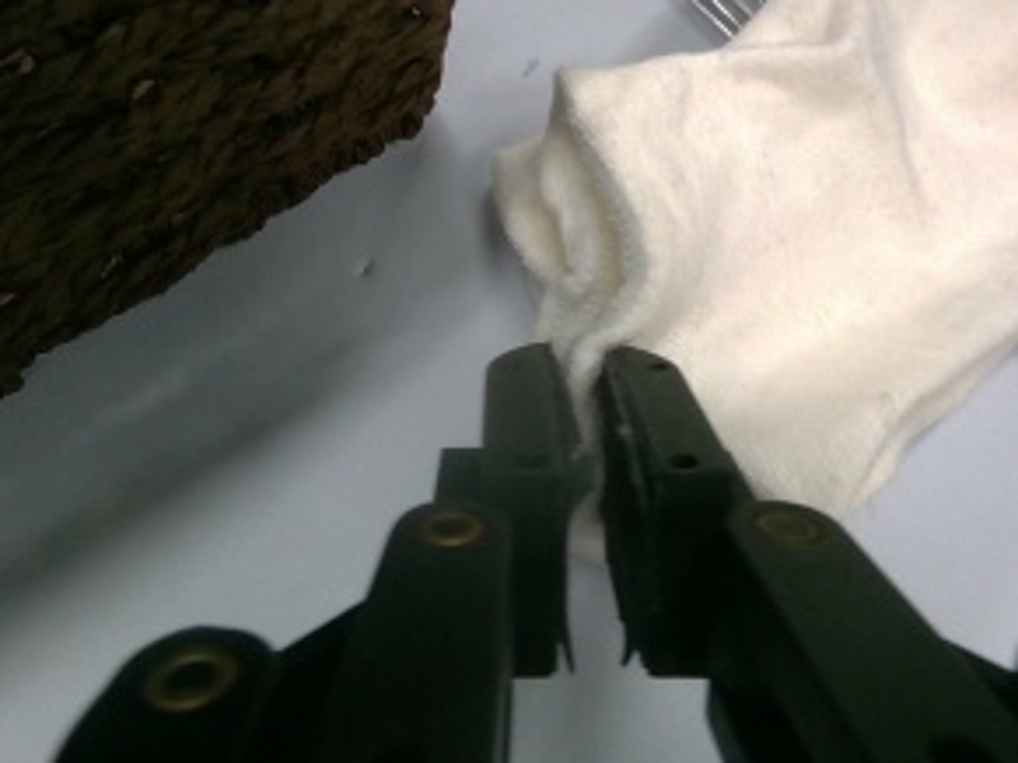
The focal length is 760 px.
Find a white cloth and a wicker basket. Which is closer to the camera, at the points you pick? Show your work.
White cloth: pixel (820, 204), depth ≈ 11.8 cm
Wicker basket: pixel (57, 106), depth ≈ 7.9 cm
Comparison: 7.9 < 11.8
Closer: wicker basket
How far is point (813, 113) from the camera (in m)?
0.122
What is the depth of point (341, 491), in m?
0.115
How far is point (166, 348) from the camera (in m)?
0.117
